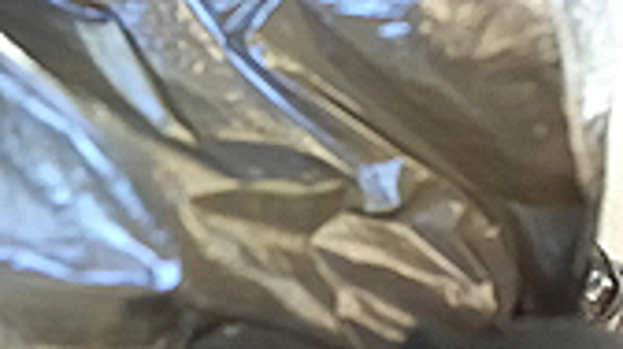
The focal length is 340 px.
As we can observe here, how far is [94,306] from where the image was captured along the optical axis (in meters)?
0.11

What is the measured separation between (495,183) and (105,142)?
173mm

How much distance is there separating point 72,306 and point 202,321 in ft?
0.14

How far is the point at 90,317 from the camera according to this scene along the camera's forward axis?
110 mm

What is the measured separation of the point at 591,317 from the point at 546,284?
0.092 feet

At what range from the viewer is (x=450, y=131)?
14.0cm

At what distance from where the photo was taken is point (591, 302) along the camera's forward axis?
134mm

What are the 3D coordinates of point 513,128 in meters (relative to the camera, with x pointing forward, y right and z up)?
(0.122, 0.073, 0.017)

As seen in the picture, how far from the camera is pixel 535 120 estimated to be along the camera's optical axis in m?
0.12

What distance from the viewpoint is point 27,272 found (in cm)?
11.8

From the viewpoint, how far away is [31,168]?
0.483 feet

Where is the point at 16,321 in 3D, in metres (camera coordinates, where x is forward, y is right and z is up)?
(0.127, -0.112, -0.056)

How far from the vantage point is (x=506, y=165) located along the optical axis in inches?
5.02

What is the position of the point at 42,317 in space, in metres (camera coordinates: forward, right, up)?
(0.110, -0.088, -0.047)

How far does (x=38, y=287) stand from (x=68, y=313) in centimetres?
1.3

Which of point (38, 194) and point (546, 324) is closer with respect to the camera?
point (546, 324)

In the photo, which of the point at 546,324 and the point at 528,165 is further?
the point at 528,165

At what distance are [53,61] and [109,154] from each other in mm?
57

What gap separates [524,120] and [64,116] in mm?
194

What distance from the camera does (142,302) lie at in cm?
11.6

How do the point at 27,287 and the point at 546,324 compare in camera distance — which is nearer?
the point at 546,324
